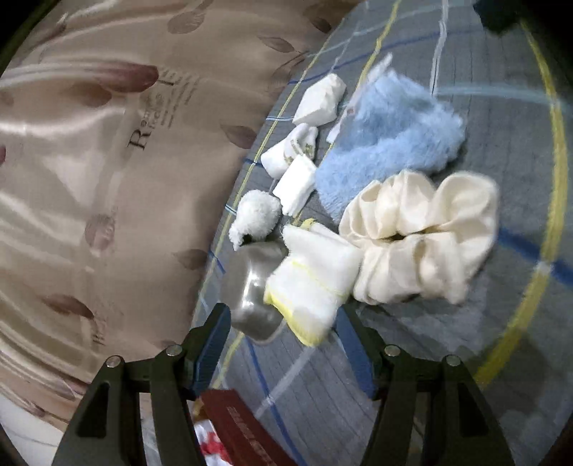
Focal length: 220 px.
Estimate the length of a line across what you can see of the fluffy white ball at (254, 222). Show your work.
Real size ≈ 4.7 cm
Edges: (235, 215), (273, 229)
Apparent size = √((273 - 235)² + (229 - 215)²) = 40 px
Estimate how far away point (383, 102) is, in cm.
9.8
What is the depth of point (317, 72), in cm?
26.6
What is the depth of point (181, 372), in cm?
6.6
